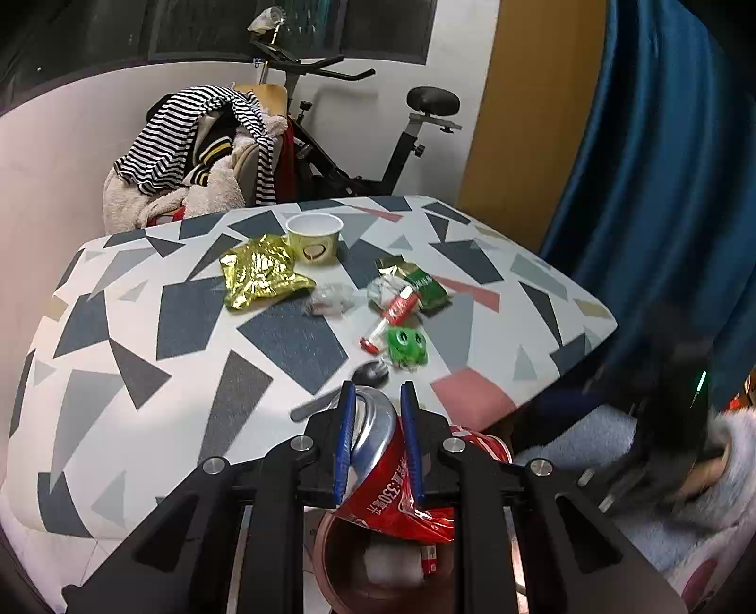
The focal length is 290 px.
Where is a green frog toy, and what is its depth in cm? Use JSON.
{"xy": [408, 350], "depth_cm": 28.8}
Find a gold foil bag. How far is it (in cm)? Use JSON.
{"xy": [258, 269], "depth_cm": 35.1}
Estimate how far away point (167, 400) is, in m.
0.22
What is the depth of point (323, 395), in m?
0.26
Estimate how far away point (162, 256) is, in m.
0.40
